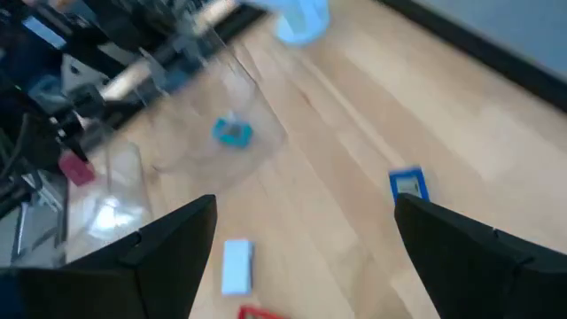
left/right shift for the small blue block at [231, 132]: Left by 9.4 cm.
TCP to the small blue block at [231, 132] along tool axis: 35.7 cm.
